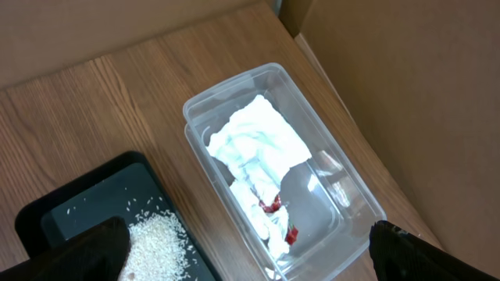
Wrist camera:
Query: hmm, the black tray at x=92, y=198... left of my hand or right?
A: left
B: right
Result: A
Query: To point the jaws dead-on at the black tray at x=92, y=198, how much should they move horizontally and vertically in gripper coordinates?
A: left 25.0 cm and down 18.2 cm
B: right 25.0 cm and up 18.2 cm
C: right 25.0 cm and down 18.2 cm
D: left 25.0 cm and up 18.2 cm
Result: A
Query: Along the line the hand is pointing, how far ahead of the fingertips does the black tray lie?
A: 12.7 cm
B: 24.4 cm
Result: B
